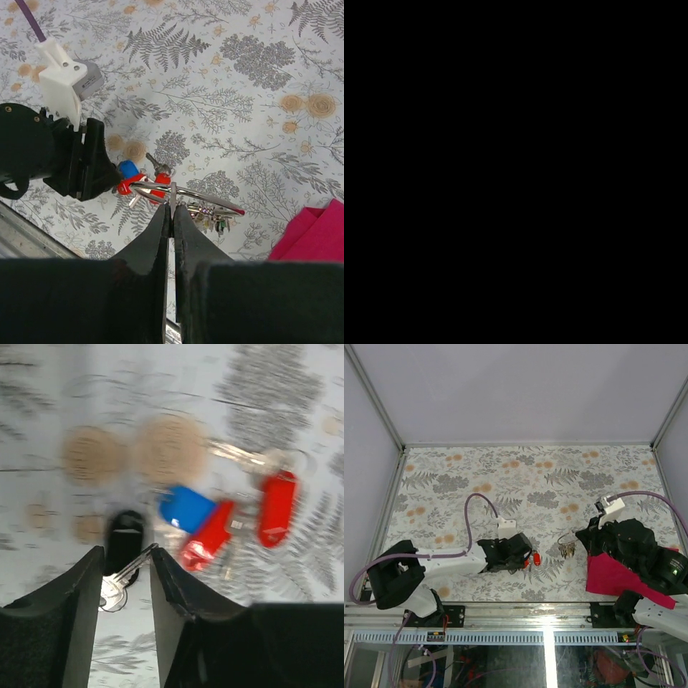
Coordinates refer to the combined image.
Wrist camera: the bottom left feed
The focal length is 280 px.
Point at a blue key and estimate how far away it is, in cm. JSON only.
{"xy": [187, 507], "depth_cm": 15.2}
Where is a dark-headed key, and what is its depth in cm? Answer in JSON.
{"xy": [125, 532], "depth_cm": 15.3}
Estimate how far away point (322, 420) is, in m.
0.15
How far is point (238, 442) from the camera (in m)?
0.15
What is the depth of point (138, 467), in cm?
14.4
